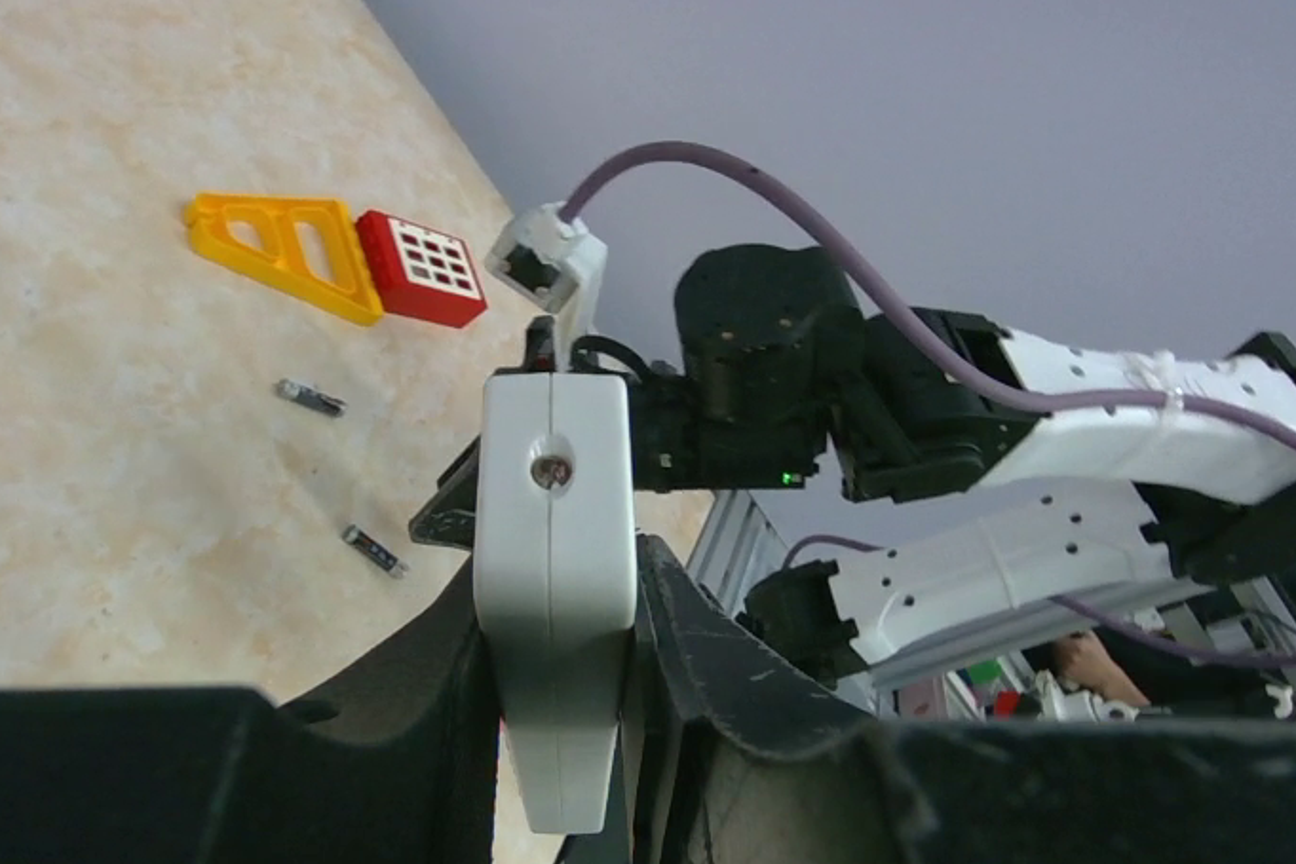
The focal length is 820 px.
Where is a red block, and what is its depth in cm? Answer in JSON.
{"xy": [422, 268], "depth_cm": 58.8}
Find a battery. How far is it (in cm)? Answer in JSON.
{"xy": [356, 538], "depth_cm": 47.0}
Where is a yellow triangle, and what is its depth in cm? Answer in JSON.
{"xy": [278, 262], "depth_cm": 51.1}
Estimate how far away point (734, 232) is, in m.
0.799
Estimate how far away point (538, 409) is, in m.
0.109
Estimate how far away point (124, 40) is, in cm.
51.4
